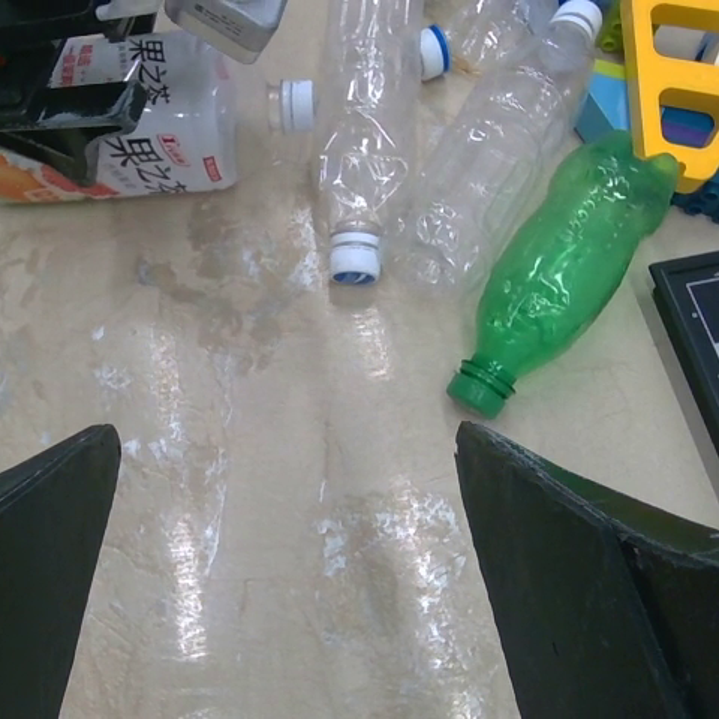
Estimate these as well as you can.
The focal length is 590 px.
**Find the true width of the green bottle.
Options: 5.7 cm | 3.6 cm**
5.7 cm

**Determine the length of the green bottle.
Options: 7.5 cm | 15.3 cm**
15.3 cm

**Say the depth of the white bottle cap at (436, 59).
Options: 22.1 cm | 38.0 cm**
38.0 cm

**Find the depth of the green bottle.
Options: 54.5 cm | 29.1 cm | 15.5 cm**
29.1 cm

